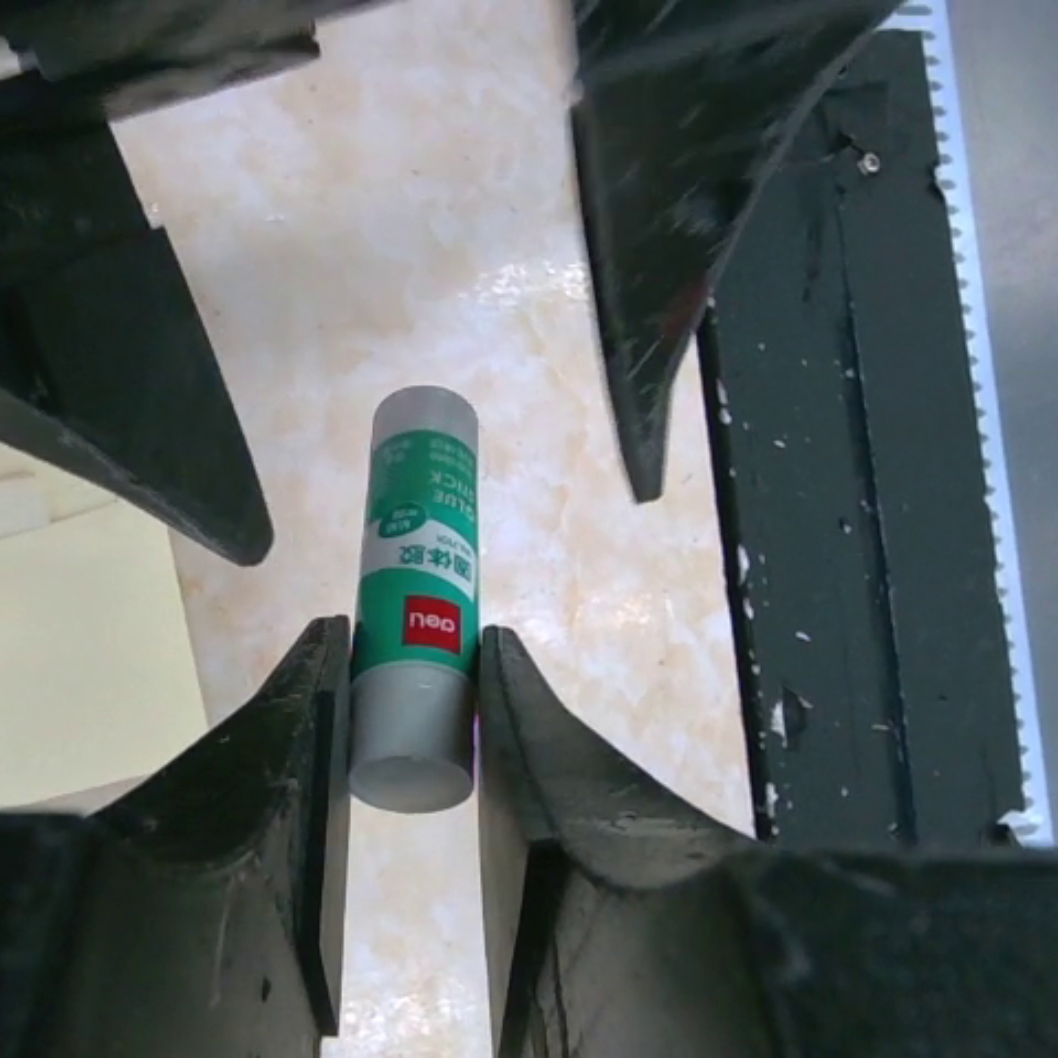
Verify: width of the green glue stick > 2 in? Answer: no
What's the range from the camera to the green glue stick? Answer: About 5.7 in from the camera.
